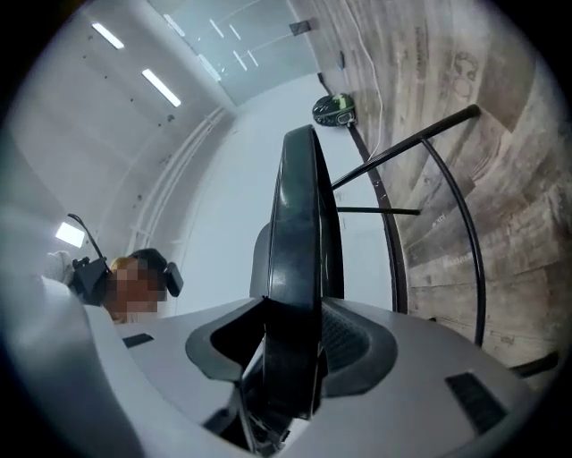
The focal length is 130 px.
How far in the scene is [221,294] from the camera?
945mm

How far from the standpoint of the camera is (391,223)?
26.26 inches

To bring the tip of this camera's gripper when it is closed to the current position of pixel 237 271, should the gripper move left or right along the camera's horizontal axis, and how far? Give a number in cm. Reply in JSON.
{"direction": "left", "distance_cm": 39.1}

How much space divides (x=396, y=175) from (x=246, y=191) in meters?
1.216

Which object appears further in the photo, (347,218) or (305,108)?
(305,108)

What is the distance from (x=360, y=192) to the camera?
0.809 metres

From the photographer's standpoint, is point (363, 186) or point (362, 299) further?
point (363, 186)

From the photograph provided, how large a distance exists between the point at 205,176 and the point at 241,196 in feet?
3.823

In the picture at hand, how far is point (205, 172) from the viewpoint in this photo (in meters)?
1.936

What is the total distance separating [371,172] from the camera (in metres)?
0.826

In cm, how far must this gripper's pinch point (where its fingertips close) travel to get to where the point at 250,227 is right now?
101.5

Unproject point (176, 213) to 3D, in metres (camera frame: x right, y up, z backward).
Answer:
(-1.837, 0.292, -1.811)

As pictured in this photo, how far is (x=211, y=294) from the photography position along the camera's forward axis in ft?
3.211

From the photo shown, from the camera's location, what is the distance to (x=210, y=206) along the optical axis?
1446 mm

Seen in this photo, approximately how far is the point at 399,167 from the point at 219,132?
12.288 ft

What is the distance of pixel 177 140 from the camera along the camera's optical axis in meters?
2.132

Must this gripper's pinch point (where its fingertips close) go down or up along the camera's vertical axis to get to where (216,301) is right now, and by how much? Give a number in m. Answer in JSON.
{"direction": "down", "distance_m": 0.512}

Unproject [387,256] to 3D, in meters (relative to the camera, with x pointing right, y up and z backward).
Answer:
(0.518, -0.132, -0.621)

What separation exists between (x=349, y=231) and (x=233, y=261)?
2.840 feet

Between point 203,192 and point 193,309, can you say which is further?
point 203,192

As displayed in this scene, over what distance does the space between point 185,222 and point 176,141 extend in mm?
2208

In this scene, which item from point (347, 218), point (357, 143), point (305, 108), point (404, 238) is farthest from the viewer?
point (305, 108)

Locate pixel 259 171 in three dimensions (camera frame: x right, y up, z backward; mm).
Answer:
(-312, 623, -1317)

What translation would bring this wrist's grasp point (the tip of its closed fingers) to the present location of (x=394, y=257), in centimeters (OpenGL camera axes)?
(55.9, -8.3, -49.5)

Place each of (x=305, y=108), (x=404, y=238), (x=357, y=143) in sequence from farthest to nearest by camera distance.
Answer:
(x=305, y=108), (x=357, y=143), (x=404, y=238)

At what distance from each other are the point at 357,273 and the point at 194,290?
137.0cm

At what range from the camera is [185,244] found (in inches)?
53.93
